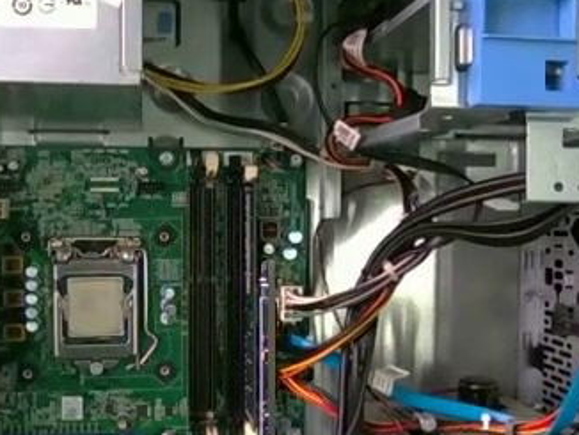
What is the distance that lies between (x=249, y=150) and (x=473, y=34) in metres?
0.164

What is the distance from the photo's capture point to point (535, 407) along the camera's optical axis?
438 mm

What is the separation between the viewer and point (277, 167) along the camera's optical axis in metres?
0.400

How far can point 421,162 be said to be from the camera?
0.347 metres

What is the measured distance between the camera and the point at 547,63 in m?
0.267

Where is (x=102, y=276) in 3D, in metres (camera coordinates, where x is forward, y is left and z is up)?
(0.375, 0.102, -0.032)

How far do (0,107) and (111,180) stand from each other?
95 mm

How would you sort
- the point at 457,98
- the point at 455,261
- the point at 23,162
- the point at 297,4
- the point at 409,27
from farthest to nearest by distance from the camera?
the point at 455,261
the point at 23,162
the point at 297,4
the point at 409,27
the point at 457,98

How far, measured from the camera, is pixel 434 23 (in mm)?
261

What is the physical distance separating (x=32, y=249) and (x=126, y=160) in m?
0.071

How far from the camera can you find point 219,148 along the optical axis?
1.290ft

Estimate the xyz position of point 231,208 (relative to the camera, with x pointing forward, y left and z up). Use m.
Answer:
(0.389, 0.033, 0.005)

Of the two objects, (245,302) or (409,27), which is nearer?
(409,27)

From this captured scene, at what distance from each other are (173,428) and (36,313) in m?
0.100

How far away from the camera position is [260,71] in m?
0.403

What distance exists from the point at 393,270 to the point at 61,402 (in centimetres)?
19.3

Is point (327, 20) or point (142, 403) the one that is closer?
point (142, 403)

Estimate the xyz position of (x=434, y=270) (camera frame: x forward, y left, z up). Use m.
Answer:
(0.439, -0.088, -0.033)

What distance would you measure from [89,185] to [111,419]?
13.1 centimetres

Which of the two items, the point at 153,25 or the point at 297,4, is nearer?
the point at 297,4

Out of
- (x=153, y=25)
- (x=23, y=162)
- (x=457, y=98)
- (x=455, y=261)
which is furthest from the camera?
(x=455, y=261)

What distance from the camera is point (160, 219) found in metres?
0.387

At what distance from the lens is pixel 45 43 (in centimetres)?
23.9
